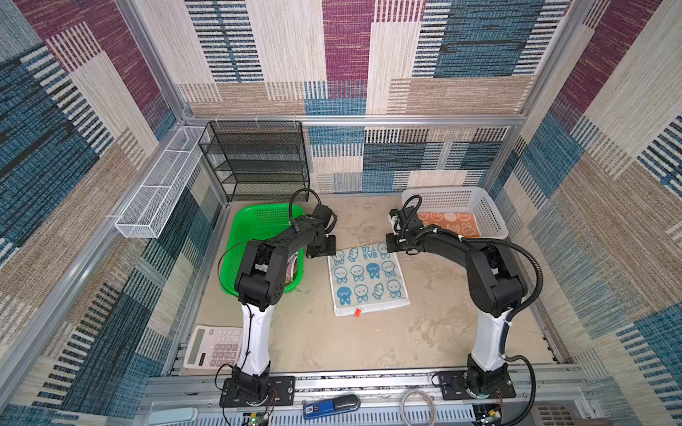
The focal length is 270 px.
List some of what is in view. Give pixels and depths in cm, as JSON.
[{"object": "white wire mesh tray", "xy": [147, 212], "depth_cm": 71.9}, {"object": "black wire mesh shelf", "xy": [256, 160], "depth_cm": 111.6}, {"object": "white desk calculator", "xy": [209, 347], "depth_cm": 80.9}]
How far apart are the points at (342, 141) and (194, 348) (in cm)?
85.5
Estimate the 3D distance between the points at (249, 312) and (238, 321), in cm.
4.2
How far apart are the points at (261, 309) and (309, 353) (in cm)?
32.6
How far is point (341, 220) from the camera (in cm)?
115.1
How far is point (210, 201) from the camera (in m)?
1.15
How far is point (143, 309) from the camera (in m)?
0.76
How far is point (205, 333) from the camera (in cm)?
82.9
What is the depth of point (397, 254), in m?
0.99
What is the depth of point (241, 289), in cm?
57.6
